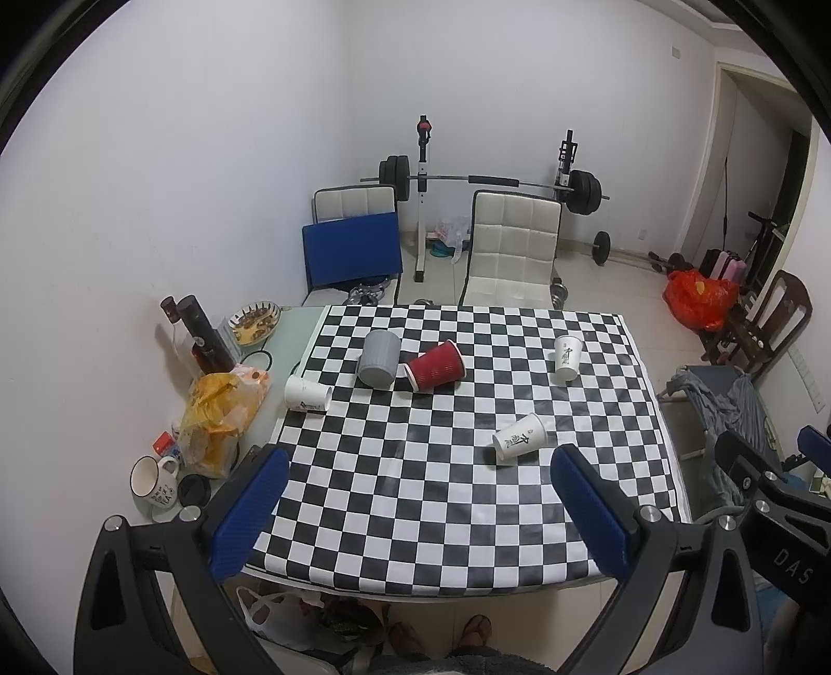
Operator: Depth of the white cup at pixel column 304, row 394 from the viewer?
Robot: 63.6 centimeters
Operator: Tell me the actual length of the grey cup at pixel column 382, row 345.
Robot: 13.1 centimeters
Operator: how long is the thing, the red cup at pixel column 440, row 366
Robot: 11.9 centimeters
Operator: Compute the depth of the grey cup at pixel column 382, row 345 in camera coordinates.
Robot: 70.0 centimeters
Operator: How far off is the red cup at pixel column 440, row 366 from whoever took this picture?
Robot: 66.6 centimeters
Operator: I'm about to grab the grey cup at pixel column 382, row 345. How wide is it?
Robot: 8.1 centimeters
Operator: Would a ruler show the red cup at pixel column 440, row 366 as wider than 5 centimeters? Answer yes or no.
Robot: yes
